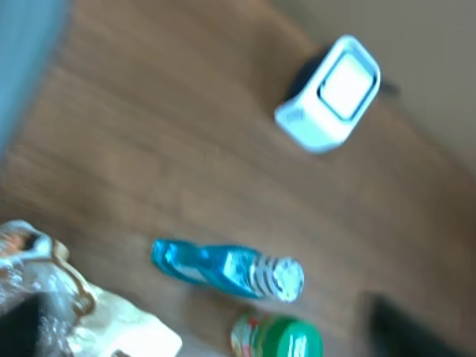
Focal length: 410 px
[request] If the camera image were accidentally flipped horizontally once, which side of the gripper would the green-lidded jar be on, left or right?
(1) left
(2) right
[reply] 1
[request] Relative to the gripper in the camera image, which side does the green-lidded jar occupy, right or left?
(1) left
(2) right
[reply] 2
